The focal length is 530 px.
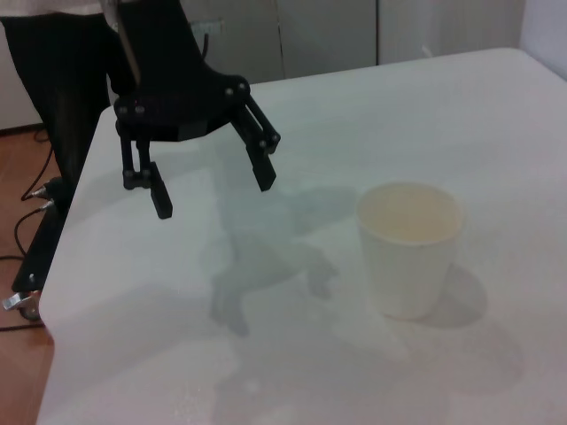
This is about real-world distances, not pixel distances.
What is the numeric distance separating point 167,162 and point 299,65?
132.8cm

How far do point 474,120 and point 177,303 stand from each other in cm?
41.7

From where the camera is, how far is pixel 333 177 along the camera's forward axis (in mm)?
569

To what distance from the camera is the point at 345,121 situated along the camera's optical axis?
2.188 ft

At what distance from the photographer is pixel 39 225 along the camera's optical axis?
1753 millimetres

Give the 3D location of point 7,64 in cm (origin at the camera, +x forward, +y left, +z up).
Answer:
(218.7, 113.9, 60.5)

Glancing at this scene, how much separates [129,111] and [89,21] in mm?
1126

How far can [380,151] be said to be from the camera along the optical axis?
0.604 meters

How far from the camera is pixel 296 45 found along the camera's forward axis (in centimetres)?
180.8

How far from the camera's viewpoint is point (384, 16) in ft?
5.512

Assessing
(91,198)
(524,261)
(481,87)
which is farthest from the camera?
(481,87)

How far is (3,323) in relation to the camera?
1.473 metres

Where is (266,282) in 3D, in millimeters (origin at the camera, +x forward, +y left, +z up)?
(451, 20, -57)

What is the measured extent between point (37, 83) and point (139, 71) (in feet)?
3.964

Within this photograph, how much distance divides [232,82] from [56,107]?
4.116 feet

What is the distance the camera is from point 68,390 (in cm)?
37.9

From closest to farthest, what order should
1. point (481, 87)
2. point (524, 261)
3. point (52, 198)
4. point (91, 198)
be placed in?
point (524, 261) < point (91, 198) < point (481, 87) < point (52, 198)

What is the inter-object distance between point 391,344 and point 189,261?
0.192 meters

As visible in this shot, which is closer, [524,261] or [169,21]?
[169,21]

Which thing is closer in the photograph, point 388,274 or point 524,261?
point 388,274

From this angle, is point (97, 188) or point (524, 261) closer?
point (524, 261)

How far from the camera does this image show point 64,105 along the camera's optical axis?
1.437 m

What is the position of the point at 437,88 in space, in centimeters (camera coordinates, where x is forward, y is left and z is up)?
(72.0, -19.7, 16.7)
